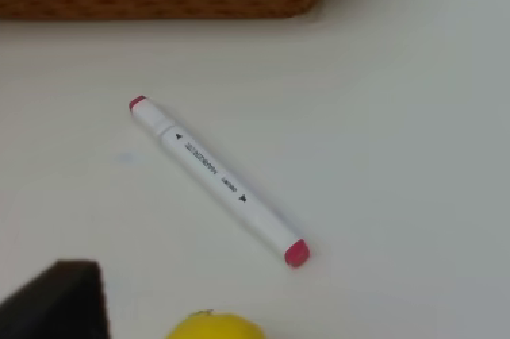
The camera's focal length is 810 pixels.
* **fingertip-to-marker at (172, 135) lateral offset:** Left 112 mm.
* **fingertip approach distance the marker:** 314 mm.
